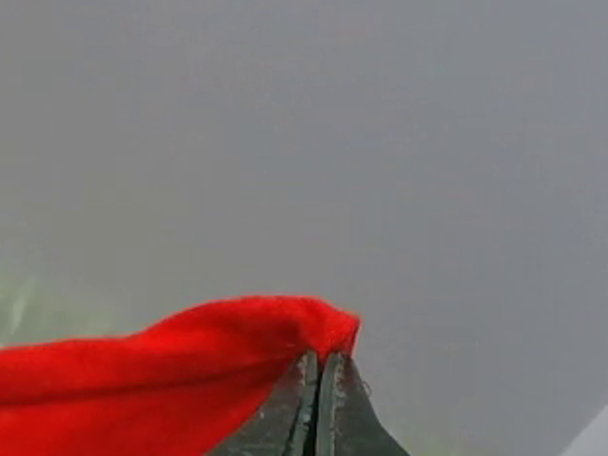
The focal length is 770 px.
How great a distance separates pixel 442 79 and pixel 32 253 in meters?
0.481

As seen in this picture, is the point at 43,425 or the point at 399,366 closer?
the point at 43,425

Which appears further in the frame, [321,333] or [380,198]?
[380,198]

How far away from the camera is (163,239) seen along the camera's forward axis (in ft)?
2.567

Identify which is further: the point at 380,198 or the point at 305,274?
the point at 305,274

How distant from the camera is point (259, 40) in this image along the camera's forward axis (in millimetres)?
635

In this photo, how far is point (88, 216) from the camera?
0.788 metres

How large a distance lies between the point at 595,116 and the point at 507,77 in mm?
77

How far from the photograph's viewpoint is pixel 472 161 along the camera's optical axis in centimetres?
64.8

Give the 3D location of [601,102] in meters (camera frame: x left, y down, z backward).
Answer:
(-0.231, -0.097, -0.592)

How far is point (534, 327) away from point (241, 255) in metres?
0.296

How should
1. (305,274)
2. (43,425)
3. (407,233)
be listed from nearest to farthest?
(43,425) < (407,233) < (305,274)

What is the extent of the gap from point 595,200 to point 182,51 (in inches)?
14.48

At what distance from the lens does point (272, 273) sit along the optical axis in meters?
0.772

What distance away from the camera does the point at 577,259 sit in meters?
0.676

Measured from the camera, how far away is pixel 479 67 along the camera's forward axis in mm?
601

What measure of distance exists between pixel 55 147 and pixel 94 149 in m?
0.041

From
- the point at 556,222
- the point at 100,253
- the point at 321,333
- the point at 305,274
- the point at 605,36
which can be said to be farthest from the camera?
the point at 100,253

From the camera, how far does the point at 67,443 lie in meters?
0.175

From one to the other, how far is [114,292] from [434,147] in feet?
1.294

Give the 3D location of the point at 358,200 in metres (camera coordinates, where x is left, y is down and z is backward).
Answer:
(-0.050, -0.024, -0.699)

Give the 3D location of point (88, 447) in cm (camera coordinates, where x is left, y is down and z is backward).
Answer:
(4.9, 5.0, -17.4)

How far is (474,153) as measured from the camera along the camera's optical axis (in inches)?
25.34
